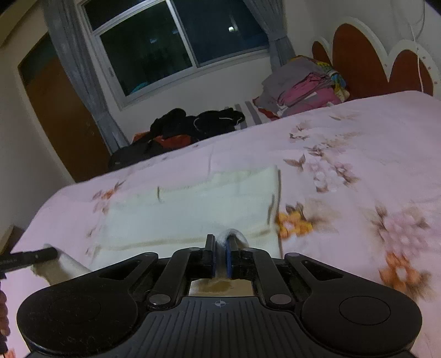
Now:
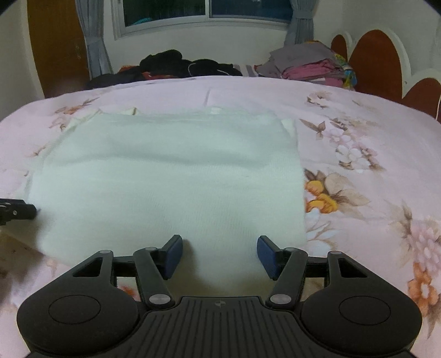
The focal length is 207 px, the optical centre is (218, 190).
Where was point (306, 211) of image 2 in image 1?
[286, 238]
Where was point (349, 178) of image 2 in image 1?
[323, 200]
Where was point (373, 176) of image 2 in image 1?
[347, 190]
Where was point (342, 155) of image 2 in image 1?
[319, 181]
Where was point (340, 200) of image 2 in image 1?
[315, 222]
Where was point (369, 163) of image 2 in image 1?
[344, 179]
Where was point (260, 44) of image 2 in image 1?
[250, 77]
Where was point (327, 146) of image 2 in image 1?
[306, 177]
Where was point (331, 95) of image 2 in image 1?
[311, 122]
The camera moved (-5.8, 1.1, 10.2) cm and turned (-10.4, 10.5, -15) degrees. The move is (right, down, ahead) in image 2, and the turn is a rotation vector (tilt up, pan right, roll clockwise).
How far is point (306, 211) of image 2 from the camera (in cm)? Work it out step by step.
Same point in image 1: (286, 238)
Lens distortion: too large to triangulate
Depth by eye ≈ 19.5 cm
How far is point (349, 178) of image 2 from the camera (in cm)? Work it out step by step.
Same point in image 1: (323, 200)
Lens distortion: too large to triangulate
Depth by eye ≈ 23.0 cm
